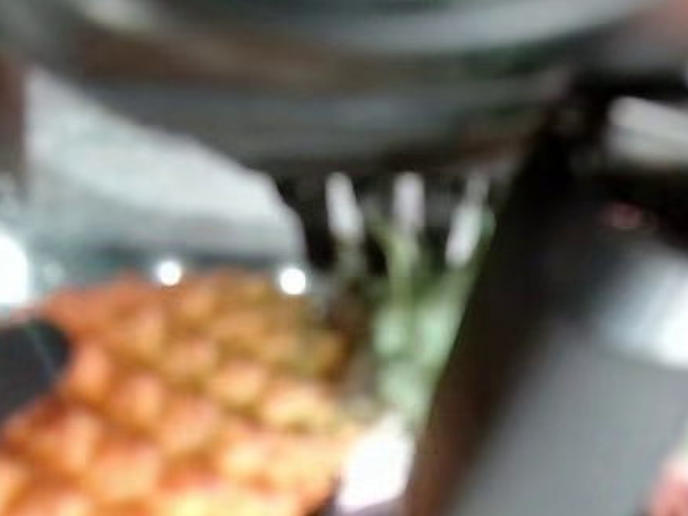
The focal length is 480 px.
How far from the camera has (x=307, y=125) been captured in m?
0.068

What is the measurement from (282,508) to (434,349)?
58mm

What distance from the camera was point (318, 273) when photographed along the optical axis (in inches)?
5.51

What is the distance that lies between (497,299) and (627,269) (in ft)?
0.053

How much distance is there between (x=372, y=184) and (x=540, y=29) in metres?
0.077

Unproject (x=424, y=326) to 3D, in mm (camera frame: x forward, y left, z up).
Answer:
(126, -22, -18)

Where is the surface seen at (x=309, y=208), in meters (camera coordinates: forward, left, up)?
(0.133, 0.009, 0.013)

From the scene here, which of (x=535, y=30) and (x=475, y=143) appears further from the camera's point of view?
(x=475, y=143)

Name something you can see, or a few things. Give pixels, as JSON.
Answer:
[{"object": "pineapple", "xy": [122, 462]}]

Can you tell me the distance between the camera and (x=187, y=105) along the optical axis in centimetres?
6.6

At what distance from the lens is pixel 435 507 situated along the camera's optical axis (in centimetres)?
7.2

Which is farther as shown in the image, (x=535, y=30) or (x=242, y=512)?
(x=242, y=512)

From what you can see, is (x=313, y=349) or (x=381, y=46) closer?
(x=381, y=46)

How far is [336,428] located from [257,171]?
2.99 inches

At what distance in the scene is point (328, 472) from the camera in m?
0.128

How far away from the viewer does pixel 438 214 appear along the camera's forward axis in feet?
0.397

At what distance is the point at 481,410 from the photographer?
0.060 meters

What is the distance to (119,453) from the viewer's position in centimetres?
10.9
